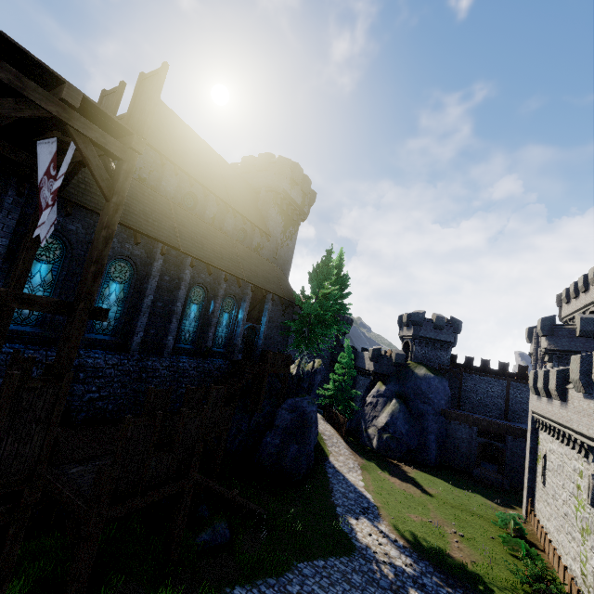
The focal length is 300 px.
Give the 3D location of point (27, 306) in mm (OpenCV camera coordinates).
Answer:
(-5458, 197, 6012)

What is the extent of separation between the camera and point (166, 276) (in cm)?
1658

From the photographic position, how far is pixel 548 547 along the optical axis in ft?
61.0

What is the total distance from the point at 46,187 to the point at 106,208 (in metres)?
2.41

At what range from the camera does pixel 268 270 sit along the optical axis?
87.2 ft

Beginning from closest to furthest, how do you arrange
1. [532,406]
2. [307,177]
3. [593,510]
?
[593,510] < [532,406] < [307,177]

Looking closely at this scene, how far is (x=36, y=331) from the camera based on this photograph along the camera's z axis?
11578 mm

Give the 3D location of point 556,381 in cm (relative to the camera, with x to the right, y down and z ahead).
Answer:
(1556, 509, 1781)

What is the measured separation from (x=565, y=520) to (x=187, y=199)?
30870 mm

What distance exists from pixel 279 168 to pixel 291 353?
1430 inches

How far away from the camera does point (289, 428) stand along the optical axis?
2222 cm

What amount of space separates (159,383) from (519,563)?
2330 cm

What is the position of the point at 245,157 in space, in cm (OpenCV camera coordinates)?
(-554, -1504, 3197)

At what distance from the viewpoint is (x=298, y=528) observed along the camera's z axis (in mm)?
16250

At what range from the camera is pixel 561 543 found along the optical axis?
682 inches

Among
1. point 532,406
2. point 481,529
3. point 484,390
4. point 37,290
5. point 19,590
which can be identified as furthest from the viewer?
point 484,390

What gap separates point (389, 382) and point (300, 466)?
64.4 ft

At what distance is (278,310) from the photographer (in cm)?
2714

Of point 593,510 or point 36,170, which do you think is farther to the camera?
point 593,510

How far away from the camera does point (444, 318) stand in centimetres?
4000

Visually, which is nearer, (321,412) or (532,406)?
(532,406)

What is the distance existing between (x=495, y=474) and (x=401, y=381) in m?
12.5

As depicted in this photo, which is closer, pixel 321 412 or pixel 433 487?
pixel 433 487
